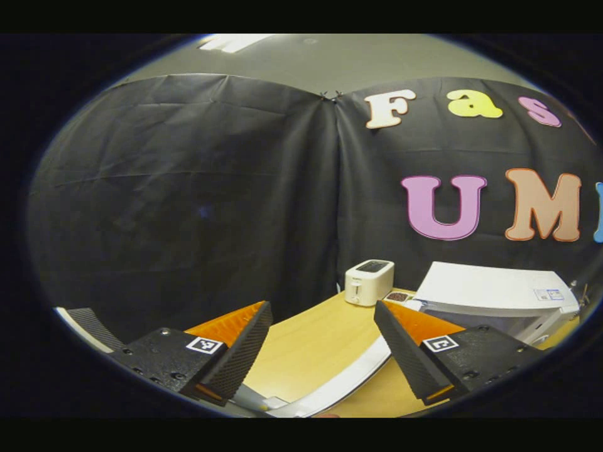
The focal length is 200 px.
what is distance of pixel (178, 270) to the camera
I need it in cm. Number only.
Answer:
55.3
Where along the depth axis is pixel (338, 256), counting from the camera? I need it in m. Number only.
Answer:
0.934
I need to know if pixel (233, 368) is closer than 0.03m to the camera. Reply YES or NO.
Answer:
NO
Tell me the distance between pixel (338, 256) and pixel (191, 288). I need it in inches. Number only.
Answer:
26.0
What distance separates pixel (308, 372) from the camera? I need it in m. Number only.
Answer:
0.353
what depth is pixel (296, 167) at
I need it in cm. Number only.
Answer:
76.5
